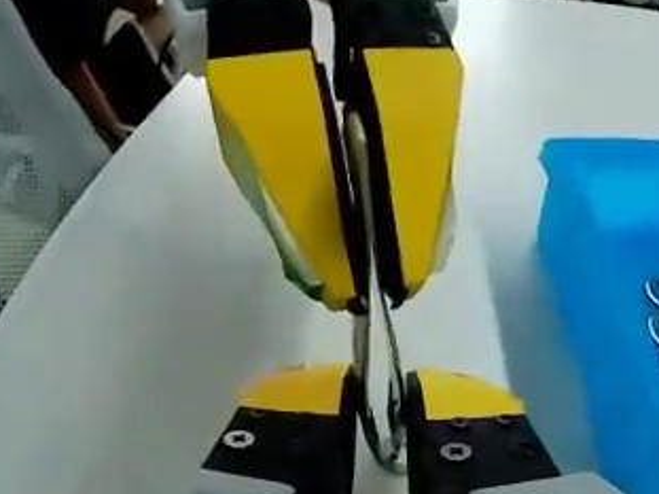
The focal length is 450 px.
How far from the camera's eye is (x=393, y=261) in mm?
73

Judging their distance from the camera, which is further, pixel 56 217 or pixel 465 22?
pixel 465 22

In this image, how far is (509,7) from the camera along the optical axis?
557 mm

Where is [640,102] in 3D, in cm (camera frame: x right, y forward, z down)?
(27.2, 30.7, -11.7)

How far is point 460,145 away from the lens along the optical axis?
0.278 m

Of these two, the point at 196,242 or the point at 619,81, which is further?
the point at 619,81

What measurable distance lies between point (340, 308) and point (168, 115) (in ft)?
1.083

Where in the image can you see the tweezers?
(376, 346)

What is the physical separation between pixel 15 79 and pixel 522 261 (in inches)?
13.21

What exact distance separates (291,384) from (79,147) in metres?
0.274

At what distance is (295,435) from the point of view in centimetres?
8.2

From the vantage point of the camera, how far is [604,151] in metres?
0.173

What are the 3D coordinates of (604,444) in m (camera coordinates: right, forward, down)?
(0.090, 0.122, 0.073)

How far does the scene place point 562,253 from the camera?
0.168m

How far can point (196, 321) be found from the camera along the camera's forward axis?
19.1cm

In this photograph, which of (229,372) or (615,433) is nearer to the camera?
(615,433)

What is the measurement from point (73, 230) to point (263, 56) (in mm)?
222

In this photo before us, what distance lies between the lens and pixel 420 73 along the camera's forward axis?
3.16 inches
